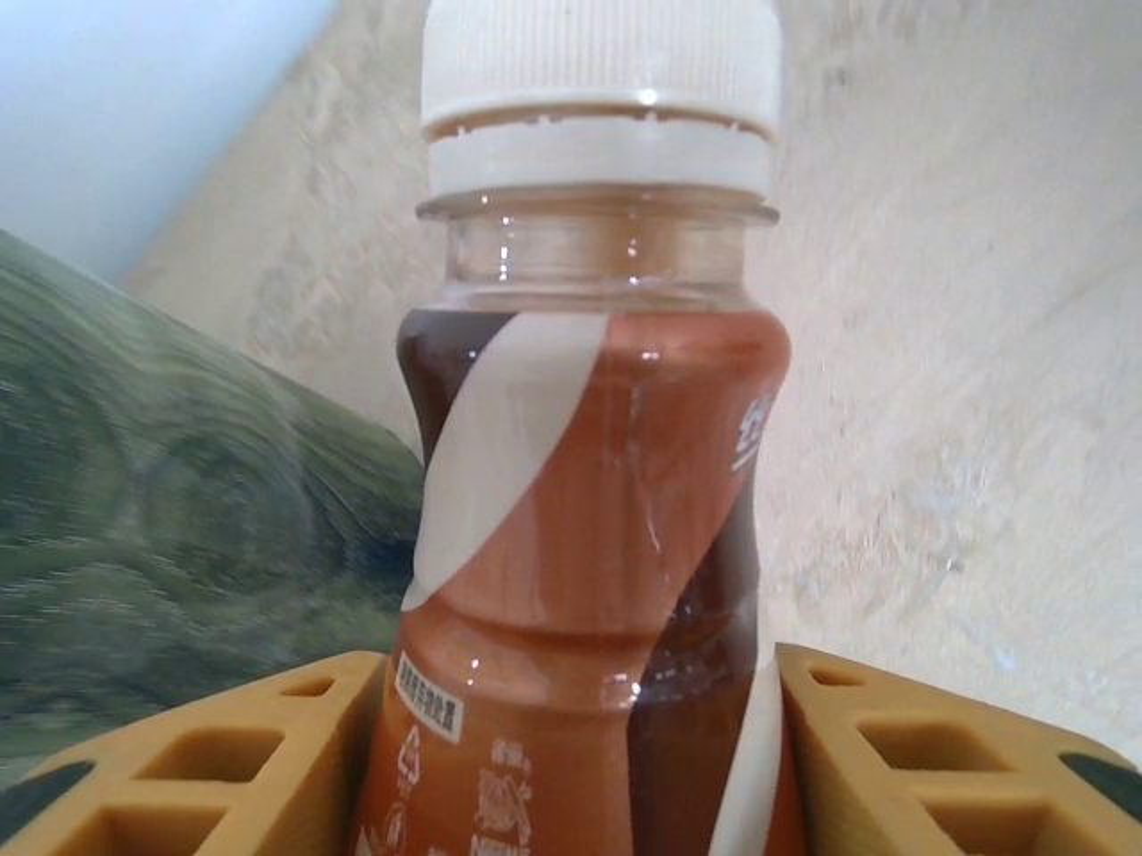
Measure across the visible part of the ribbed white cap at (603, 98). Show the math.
Actual size: about 3.4 cm
Endpoints: (422, 98), (778, 98)
Apparent size = 778 - 422 = 356 px
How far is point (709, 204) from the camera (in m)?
0.06
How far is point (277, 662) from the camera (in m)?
0.21
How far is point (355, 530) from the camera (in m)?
0.25
